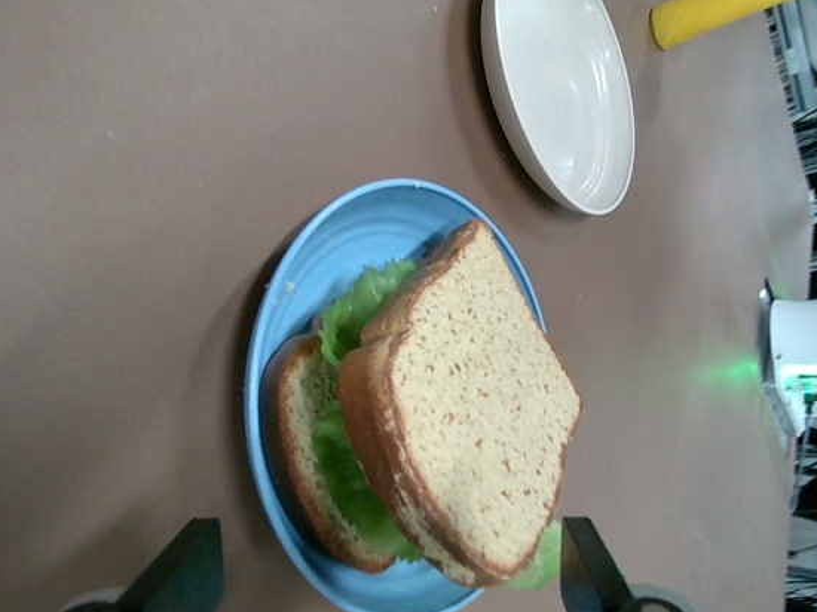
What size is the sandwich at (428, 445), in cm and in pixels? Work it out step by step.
True span ~ 12.8 cm
Edges: (347, 292), (501, 582)
Span in pixels = sqrt((501 - 347)**2 + (582 - 292)**2) = 328 px
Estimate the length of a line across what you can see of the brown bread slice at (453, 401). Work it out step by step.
True span ~ 11.4 cm
Edges: (396, 293), (534, 551)
Span in pixels = sqrt((534 - 396)**2 + (551 - 293)**2) = 293 px
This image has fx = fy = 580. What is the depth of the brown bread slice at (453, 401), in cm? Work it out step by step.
Distance = focal length * true span / span in pixels = 580 * 11.4 / 293 = 22.6 cm
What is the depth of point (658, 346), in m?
0.547
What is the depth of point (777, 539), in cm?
80.8
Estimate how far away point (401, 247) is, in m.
0.293
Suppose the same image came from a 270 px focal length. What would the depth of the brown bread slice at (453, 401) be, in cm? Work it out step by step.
Distance = focal length * true span / span in pixels = 270 * 11.4 / 293 = 10.5 cm
